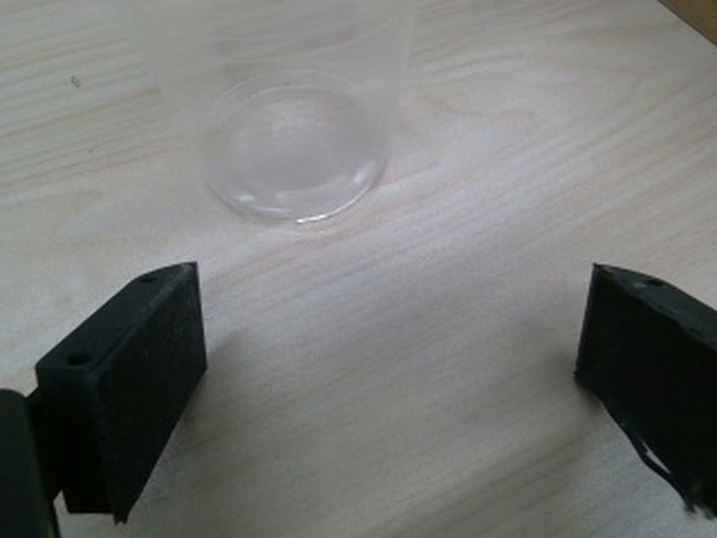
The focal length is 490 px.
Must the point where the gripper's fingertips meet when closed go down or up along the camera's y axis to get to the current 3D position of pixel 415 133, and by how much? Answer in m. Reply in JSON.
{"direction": "up", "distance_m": 0.045}

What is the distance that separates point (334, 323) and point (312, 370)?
1.1cm

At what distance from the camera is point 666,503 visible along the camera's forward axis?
0.090 meters

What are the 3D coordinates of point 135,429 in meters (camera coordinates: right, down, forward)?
(-0.030, 0.022, 0.066)

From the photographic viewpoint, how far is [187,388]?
0.269ft

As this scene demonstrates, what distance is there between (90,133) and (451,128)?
100 millimetres

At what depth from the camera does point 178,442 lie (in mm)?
94

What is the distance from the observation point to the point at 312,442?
95 mm

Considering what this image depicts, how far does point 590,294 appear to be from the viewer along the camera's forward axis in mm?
87

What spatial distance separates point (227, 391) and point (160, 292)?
3.3 centimetres

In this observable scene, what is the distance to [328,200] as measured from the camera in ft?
0.384

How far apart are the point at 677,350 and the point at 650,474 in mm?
38

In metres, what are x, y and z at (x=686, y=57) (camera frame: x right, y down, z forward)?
(0.100, -0.064, 0.148)

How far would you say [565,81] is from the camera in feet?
0.469

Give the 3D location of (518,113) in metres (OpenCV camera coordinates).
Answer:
(0.045, -0.044, 0.137)

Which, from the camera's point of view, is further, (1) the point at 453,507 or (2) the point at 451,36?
(2) the point at 451,36

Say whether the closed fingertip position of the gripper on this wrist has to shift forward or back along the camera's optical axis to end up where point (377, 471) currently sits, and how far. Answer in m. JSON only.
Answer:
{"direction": "back", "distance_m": 0.022}

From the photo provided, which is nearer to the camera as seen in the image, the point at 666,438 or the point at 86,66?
the point at 666,438

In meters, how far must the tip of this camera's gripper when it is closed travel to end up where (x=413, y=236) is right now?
0.017

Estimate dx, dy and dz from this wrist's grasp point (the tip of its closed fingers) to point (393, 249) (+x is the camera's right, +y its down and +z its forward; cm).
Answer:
(0.0, -1.2, 0.2)

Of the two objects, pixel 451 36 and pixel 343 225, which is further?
pixel 451 36

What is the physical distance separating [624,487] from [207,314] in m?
0.090

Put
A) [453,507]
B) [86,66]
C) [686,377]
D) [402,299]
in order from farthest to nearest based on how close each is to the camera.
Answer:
[86,66] → [402,299] → [453,507] → [686,377]

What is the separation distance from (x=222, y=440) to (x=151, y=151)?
80 millimetres

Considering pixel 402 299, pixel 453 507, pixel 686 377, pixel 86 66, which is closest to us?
pixel 686 377

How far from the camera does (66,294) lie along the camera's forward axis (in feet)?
0.360

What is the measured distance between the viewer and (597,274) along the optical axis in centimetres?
8.5
